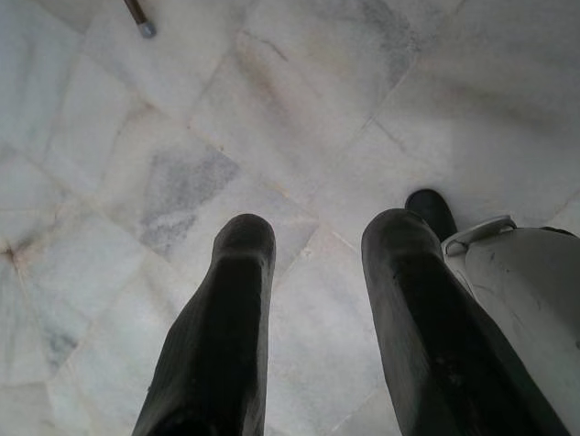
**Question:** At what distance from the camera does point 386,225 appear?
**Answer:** 92 millimetres

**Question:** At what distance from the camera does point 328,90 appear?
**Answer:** 595 millimetres

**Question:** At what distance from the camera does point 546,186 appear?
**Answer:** 544 millimetres

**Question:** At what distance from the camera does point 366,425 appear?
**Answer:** 660 millimetres

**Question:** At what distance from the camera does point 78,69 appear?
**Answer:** 706 millimetres

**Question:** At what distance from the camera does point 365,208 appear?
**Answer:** 607 millimetres

